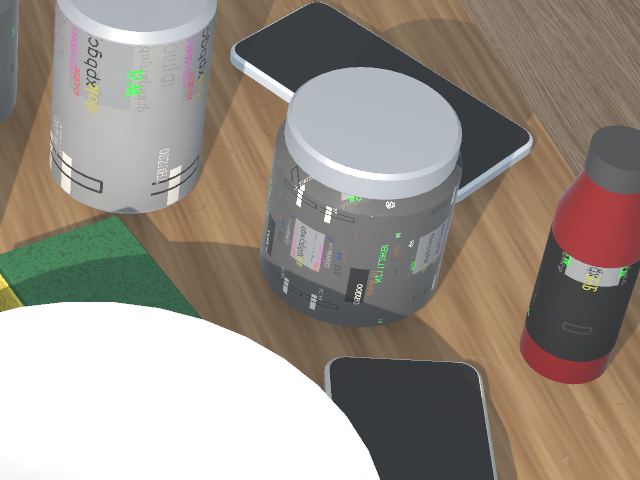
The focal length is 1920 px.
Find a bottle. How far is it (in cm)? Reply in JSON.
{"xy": [588, 264], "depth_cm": 83.3}
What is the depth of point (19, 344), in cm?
72.3
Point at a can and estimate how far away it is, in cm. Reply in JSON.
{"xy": [129, 100], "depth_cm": 87.7}
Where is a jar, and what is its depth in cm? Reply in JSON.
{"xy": [361, 197], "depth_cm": 83.6}
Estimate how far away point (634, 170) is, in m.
0.804
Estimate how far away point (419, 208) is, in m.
0.844
